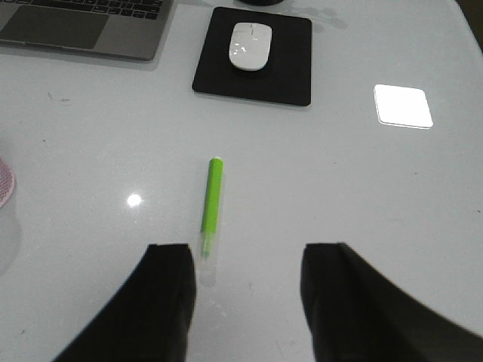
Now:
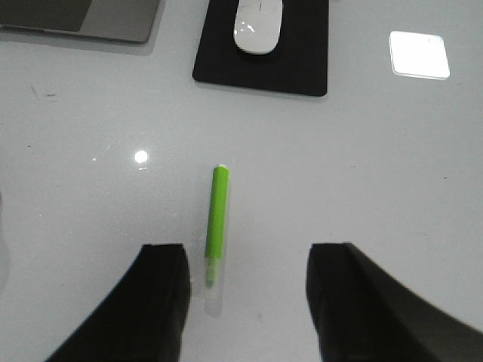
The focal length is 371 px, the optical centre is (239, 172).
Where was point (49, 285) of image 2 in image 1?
[57, 257]
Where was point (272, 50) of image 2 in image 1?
[262, 67]
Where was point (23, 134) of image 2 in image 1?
[39, 131]
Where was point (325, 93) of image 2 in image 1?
[309, 103]
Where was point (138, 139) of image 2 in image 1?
[142, 137]
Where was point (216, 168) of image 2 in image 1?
[212, 160]
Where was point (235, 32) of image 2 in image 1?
[230, 51]
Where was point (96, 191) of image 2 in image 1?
[103, 179]
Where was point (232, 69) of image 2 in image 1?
[227, 82]
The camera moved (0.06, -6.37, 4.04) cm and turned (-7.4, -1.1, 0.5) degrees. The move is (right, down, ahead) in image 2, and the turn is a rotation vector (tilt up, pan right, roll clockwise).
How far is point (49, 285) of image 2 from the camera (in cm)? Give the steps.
In image 1: (57, 257)
Lens distortion: small
With the camera's turn undone = (57, 257) rotated by (7.4, 1.1, -0.5) degrees = (70, 209)
Shift in y = 209 - 285 = -76 px
Pixels from centre = 209 - 172 = 37 px
Depth = (focal length * move down - pixels from centre * move ahead) / shift = (371 * (-6.37) - 37 * 4.04) / (-76) = (-2363.27 - 149.48) / (-76) = -2512.75 / (-76) = 33.1 cm
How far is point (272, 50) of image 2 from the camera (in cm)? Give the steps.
In image 1: (262, 67)
Lens distortion: small
With the camera's turn undone = (262, 67) rotated by (7.4, 1.1, -0.5) degrees = (269, 13)
Shift in y = 13 - 50 = -37 px
Pixels from centre = 13 - 172 = -159 px
Depth = (focal length * move down - pixels from centre * move ahead) / shift = (371 * (-6.37) - (-159) * 4.04) / (-37) = (-2363.27 - (-642.36)) / (-37) = -1720.91 / (-37) = 46.5 cm
